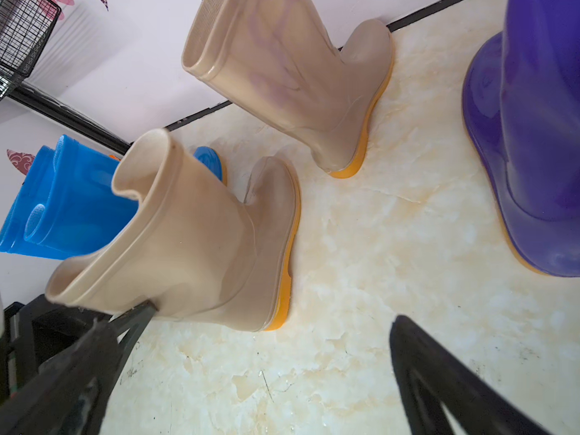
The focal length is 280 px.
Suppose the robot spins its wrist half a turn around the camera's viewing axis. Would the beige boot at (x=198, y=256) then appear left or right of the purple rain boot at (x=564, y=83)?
Right

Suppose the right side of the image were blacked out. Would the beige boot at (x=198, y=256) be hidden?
No

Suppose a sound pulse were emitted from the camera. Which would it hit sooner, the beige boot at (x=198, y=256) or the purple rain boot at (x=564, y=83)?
The purple rain boot

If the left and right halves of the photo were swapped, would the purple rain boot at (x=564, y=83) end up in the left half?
Yes

